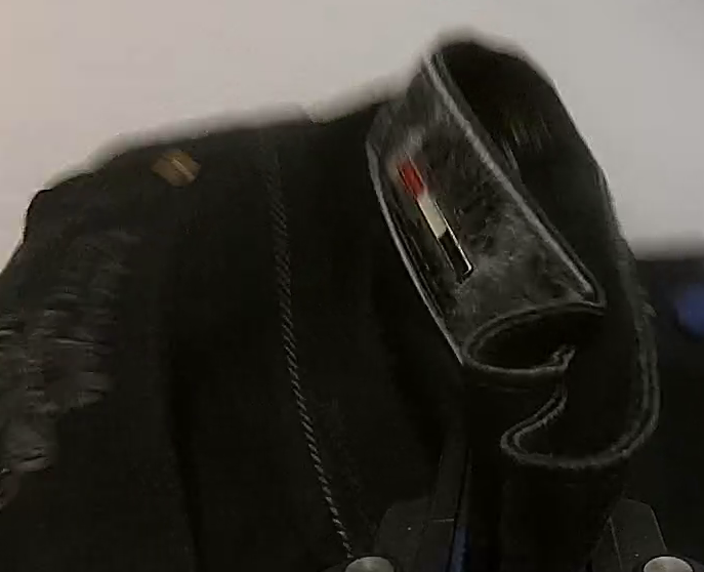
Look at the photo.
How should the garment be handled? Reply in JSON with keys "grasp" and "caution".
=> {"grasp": "pinch a raised fold of the fabric", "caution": "lift slowly so the frayed threads don't snag"}
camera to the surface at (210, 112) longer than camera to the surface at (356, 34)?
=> No.
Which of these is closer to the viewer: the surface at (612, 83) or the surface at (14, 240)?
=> The surface at (14, 240).
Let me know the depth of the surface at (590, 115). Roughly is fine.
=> 494 millimetres.
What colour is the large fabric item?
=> Black
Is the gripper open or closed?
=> Open
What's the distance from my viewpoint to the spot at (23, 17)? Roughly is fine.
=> 507 millimetres.
